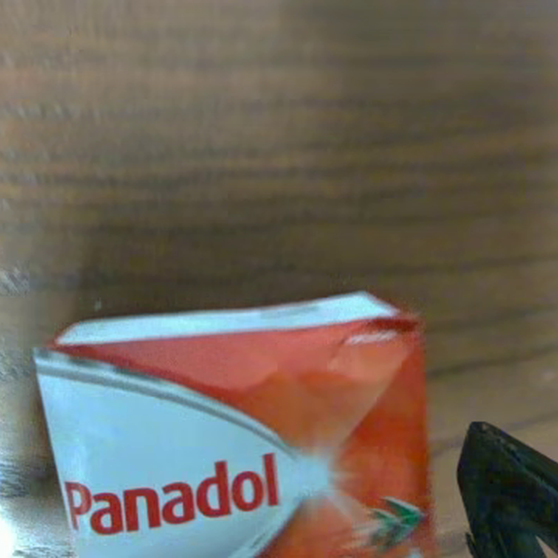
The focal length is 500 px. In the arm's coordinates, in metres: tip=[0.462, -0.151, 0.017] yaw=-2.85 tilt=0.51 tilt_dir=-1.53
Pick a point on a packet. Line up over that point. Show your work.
Packet: at (236, 416)
Going straight down, the gripper lands at: (222, 461)
Error right in the picture ≈ 0.000 m
Error up in the picture ≈ 0.011 m
Picture right, in the arm's axes = (cos(yaw), sin(yaw)) = (cos(-2.85), sin(-2.85)) = (-0.958, -0.287)
Picture up, in the arm's axes = (-sin(yaw), cos(yaw)) = (0.287, -0.958)
Move = error right × picture right + error up × picture up = 0.000 × (-0.958, -0.287) + 0.011 × (0.287, -0.958) = (0.003, -0.011) m
Target = tip + move = (0.462, -0.151) + (0.003, -0.011) = (0.465, -0.162) m
Distance to move = √(0.003² + (-0.011)²) = 0.011 m
Lined up before the move (within 0.02 m)? 0.011 < 0.02, so yes
